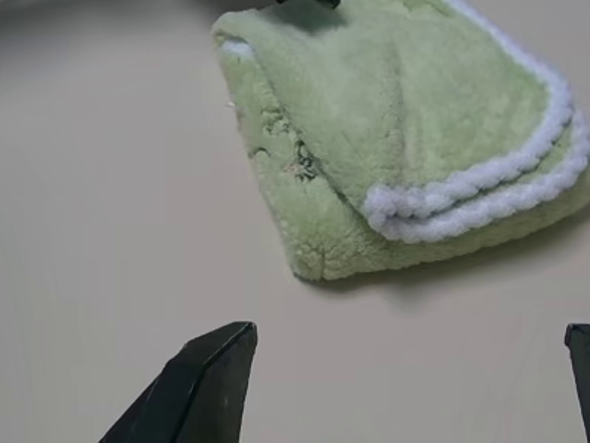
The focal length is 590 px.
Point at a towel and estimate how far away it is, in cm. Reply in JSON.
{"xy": [409, 138], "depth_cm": 22.5}
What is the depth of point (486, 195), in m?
0.223
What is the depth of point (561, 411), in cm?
19.9
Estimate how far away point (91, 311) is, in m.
0.210
